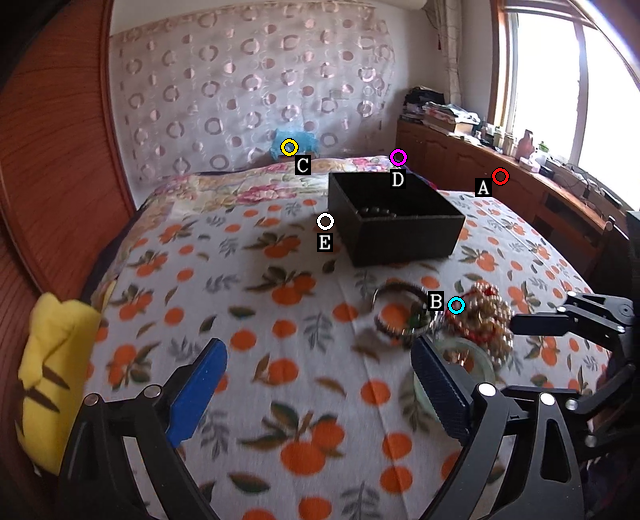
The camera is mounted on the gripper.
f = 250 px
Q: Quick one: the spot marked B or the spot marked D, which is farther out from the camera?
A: The spot marked D.
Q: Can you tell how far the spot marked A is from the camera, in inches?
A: About 43.2 in from the camera.
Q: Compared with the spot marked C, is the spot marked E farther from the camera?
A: No.
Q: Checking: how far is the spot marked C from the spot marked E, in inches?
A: Around 69.6 in, point to point.
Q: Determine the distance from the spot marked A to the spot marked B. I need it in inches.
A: About 56.3 in, straight-line.
